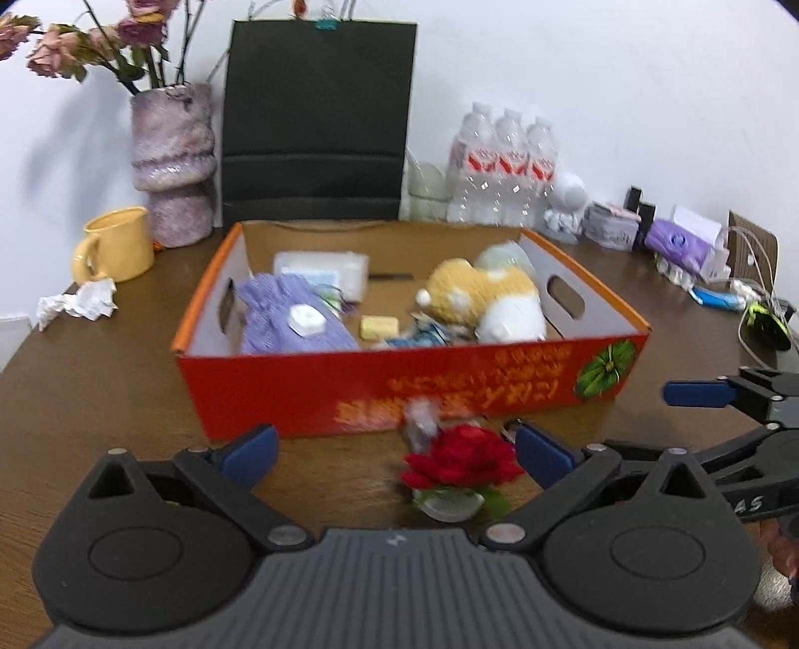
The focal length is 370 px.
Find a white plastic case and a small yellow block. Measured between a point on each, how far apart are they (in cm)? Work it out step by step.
White plastic case: pixel (325, 265), depth ≈ 33.2 cm
Small yellow block: pixel (380, 327), depth ≈ 32.1 cm
Difference across the image ≈ 7.6 cm
Depth difference = 33.2 - 32.1 = 1.1 cm
Straight-line distance = √(difference across the image² + depth difference²) = √(7.6² + 1.1²) = 7.7 cm
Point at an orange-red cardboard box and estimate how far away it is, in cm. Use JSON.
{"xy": [500, 387], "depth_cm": 23.5}
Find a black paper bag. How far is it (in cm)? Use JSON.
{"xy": [317, 120], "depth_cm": 43.0}
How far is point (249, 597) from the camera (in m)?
0.042
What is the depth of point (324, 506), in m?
0.190
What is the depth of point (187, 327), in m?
0.194
